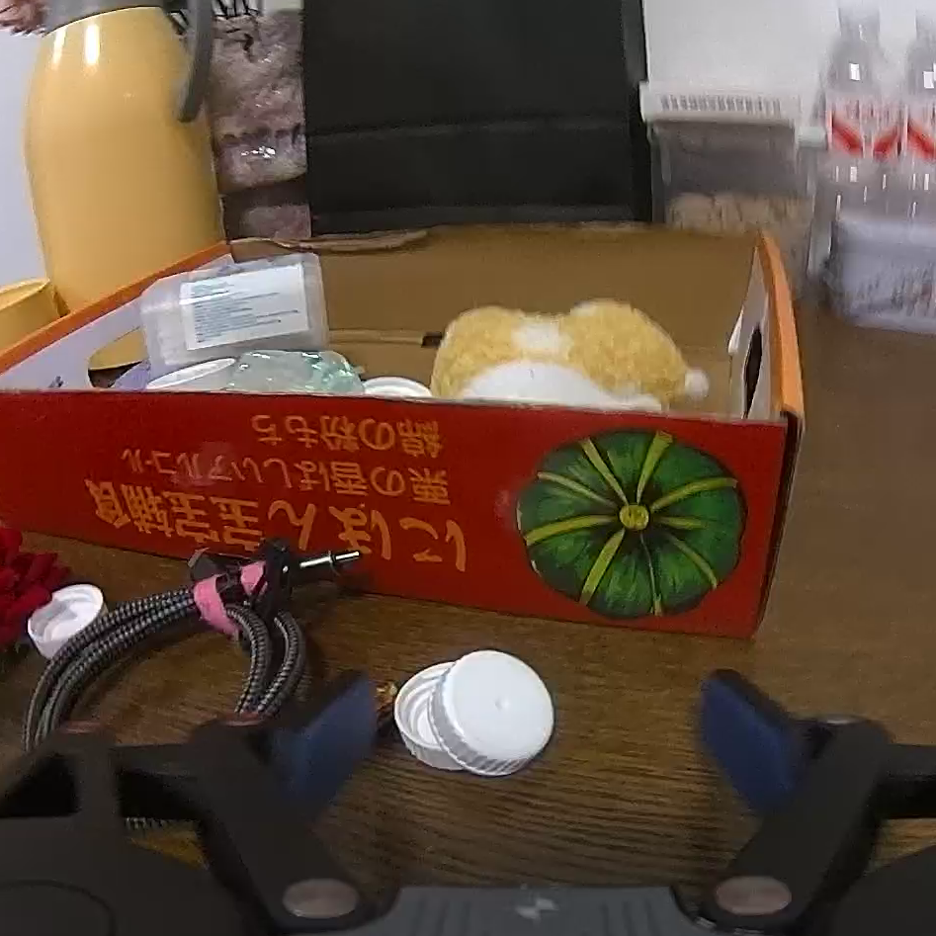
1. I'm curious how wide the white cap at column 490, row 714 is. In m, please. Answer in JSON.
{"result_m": 0.029}
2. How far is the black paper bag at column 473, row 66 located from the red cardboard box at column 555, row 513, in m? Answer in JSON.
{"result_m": 0.405}
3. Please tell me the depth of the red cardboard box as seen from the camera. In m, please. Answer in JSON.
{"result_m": 0.193}
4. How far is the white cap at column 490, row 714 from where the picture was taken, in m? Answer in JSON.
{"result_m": 0.167}
